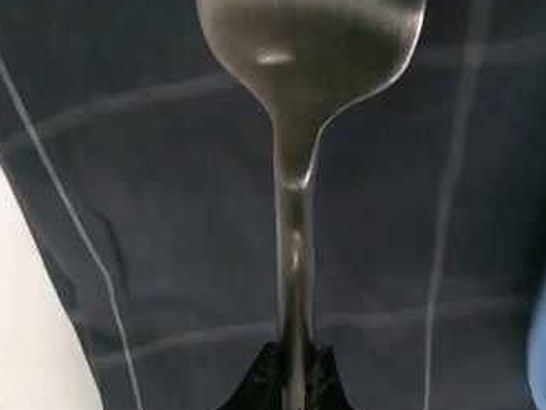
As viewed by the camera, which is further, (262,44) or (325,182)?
(325,182)

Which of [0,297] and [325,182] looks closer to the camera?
[325,182]

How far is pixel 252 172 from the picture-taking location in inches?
6.42

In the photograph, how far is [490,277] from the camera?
0.623ft

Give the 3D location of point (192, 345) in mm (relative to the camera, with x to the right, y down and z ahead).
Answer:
(-25, 45, 206)

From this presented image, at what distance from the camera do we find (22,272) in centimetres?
19.2

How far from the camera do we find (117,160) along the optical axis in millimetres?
158

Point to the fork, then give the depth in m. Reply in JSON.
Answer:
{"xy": [298, 42], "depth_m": 0.121}

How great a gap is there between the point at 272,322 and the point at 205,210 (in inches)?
2.00

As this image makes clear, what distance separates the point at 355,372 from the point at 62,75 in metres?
0.14

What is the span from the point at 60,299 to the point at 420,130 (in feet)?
0.37

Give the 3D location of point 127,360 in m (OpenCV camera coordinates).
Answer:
(-0.046, 0.049, 0.207)

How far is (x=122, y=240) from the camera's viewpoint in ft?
0.57

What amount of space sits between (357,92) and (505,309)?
109 millimetres

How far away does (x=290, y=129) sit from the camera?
12.7 centimetres

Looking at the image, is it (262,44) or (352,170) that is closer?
(262,44)

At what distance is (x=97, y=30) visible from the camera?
0.14 m

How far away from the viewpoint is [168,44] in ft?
0.46
